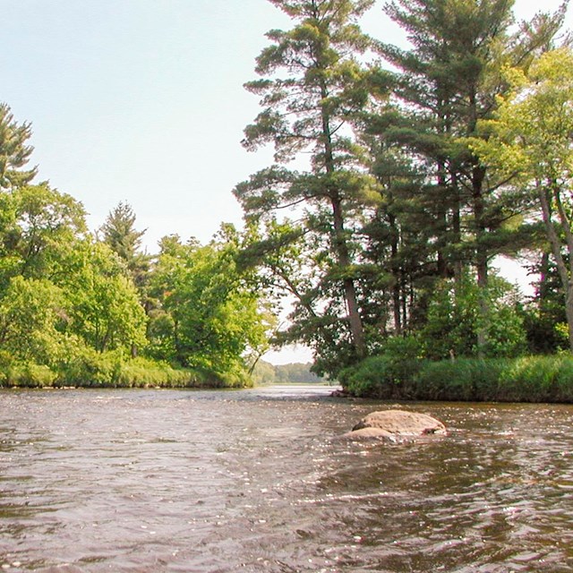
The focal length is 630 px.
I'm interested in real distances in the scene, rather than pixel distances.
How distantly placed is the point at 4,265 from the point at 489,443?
40667 mm

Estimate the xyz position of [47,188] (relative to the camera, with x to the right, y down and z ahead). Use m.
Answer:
(-18.67, -7.67, 49.31)

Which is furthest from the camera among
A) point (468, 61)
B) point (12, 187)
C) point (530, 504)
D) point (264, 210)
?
point (12, 187)

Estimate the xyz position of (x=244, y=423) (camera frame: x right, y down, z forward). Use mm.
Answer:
(-993, 3256, 15031)

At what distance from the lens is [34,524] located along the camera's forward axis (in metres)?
5.40

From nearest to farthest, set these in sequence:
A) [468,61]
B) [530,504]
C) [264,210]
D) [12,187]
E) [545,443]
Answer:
[530,504] < [545,443] < [468,61] < [264,210] < [12,187]

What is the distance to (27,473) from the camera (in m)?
7.74

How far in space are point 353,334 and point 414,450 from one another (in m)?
22.3

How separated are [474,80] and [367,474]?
82.0 ft

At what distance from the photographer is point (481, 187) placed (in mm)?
29188

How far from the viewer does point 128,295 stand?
51812 mm

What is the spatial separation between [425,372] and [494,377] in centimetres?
323

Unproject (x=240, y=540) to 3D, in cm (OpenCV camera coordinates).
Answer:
(-37, 203, 505)

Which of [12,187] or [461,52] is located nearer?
[461,52]

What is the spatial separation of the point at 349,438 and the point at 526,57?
24436 mm

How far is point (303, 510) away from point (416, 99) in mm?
28184

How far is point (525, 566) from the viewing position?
445cm

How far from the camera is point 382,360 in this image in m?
28.3

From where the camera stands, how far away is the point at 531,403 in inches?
850

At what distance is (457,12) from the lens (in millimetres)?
29234

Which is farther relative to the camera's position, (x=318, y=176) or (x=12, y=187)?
(x=12, y=187)

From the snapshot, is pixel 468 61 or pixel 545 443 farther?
pixel 468 61

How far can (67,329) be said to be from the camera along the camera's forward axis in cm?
4850
